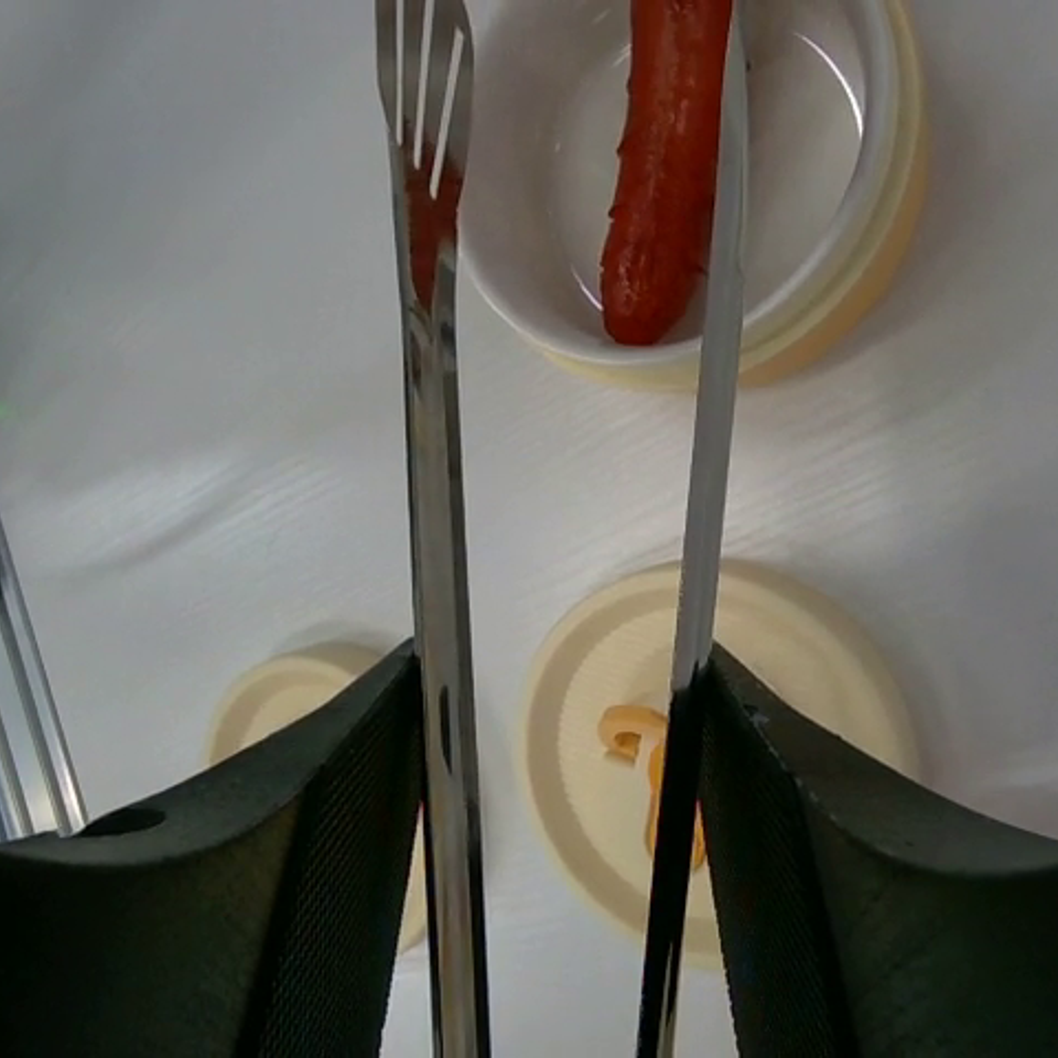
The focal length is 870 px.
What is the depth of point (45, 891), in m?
0.042
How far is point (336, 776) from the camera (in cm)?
8.7
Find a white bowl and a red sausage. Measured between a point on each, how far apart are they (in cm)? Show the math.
White bowl: at (836, 78), depth ≈ 21.5 cm
Red sausage: at (660, 219), depth ≈ 21.1 cm
Offset across the image ≈ 5.8 cm
Depth offset = 21.5 − 21.1 = 0.4 cm
Distance = √(offset across the image² + depth offset²) = √(5.8² + 0.4²) = 5.8 cm
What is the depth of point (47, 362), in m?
0.389
